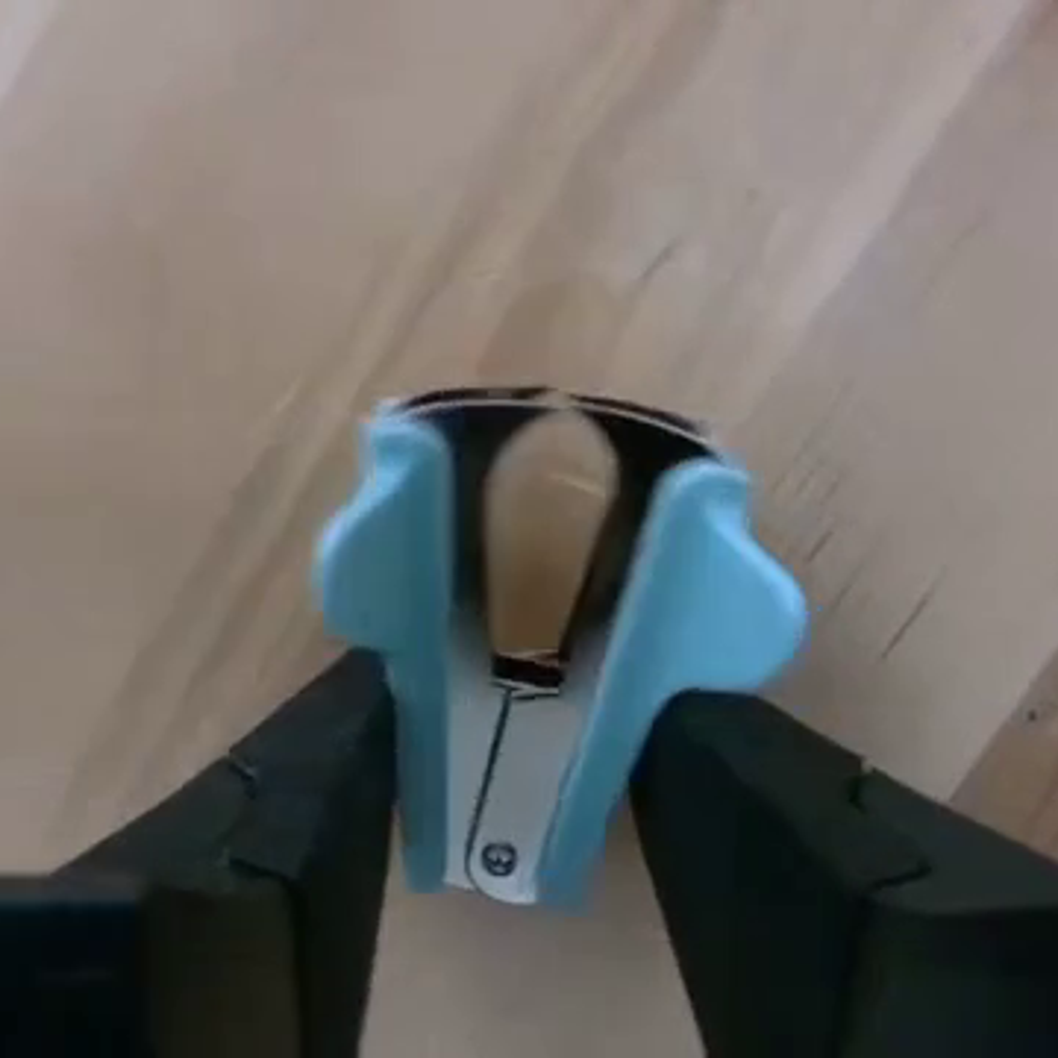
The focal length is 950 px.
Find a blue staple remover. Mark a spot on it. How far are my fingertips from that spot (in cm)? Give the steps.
Where the fingertips would meet: pixel (511, 702), depth ≈ 11.0 cm
Blue staple remover: pixel (524, 730), depth ≈ 9.1 cm
Forward = object depth − fingertip depth = 9.1 − 11.0 = -1.9 cm
Right of the fingertips ≈ 0.0 cm
Down from the fingertips ≈ -0.1 cm
Distance = √(forward² + right² + down²) = √((-1.9)² + 0.0² + (-0.1)²) = 1.9 cm
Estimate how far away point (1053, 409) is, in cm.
9.6
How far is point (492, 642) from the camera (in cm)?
9.0
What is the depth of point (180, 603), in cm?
10.2
